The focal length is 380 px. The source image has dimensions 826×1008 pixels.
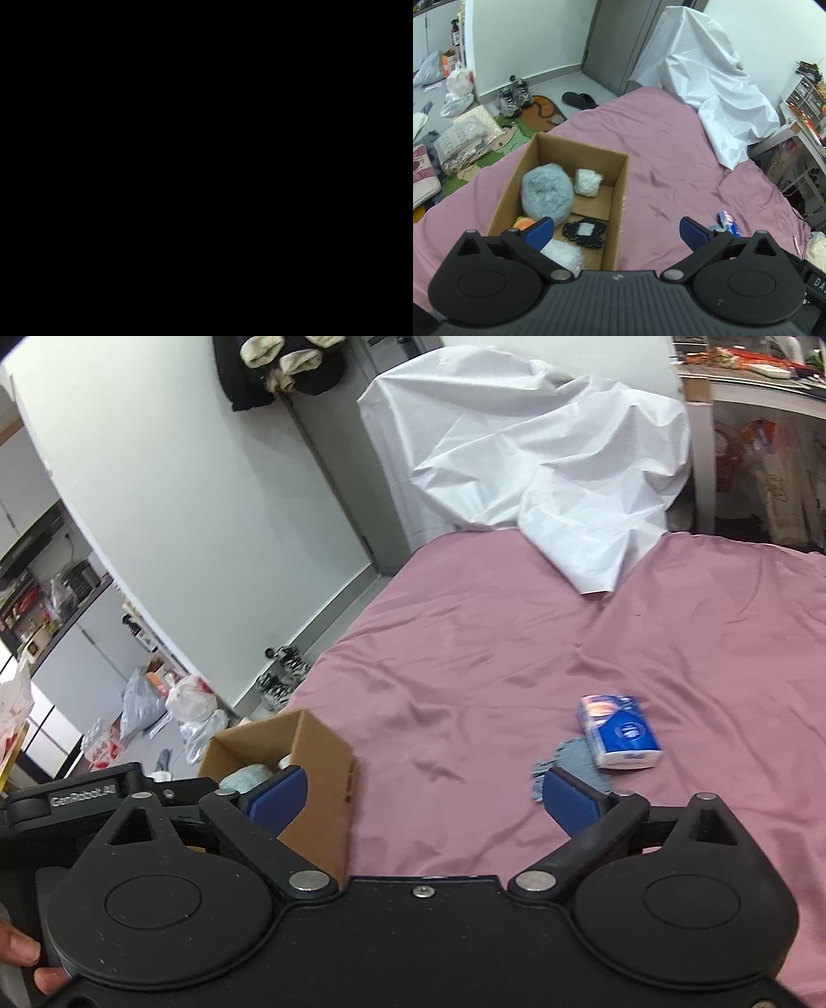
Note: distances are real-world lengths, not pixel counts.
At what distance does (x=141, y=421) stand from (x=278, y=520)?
71.1 cm

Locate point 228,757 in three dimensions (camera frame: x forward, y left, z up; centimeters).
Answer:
(40.6, 22.8, -9.4)

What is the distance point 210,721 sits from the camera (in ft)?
4.280

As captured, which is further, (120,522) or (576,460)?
(120,522)

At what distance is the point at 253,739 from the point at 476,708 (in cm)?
24.0

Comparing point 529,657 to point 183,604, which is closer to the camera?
point 529,657

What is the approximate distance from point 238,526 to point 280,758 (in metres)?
1.189

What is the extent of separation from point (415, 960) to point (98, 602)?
2.588 metres

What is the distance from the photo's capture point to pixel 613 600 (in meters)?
0.389

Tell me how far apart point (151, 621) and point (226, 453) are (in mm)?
673

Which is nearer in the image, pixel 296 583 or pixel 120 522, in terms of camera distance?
pixel 120 522

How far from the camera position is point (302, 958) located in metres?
0.039

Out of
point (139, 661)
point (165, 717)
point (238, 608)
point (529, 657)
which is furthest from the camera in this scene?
point (139, 661)

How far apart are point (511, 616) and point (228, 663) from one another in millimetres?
1217

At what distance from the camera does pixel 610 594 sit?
0.400m

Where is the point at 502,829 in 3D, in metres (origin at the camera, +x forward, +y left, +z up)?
(0.281, -0.062, -0.119)

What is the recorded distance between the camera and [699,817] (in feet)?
0.229

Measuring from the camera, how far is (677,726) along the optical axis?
0.269 metres

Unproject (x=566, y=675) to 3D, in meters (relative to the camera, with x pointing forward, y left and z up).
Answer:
(0.365, -0.141, 0.002)

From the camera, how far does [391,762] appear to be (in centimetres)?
38.3

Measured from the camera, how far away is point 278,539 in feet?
4.552

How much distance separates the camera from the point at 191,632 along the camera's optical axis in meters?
1.202

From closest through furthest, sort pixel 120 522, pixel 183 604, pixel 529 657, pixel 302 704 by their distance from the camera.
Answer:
pixel 529 657 → pixel 302 704 → pixel 120 522 → pixel 183 604
